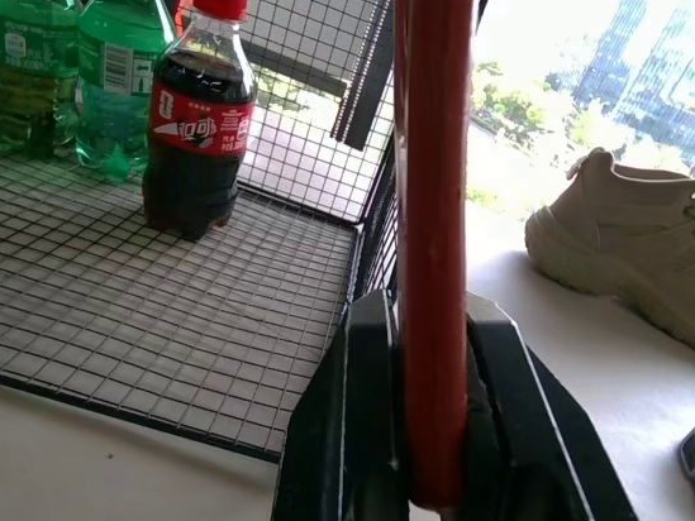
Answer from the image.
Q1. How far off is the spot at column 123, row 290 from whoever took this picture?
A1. 25.8 cm.

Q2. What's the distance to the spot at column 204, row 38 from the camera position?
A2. 26.3 cm.

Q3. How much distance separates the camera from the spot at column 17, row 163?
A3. 32.3 cm.

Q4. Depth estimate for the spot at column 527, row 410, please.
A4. 6.2 cm.

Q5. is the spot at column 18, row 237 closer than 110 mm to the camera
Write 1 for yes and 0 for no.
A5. 0

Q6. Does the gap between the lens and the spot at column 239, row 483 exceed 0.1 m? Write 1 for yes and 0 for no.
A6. 1

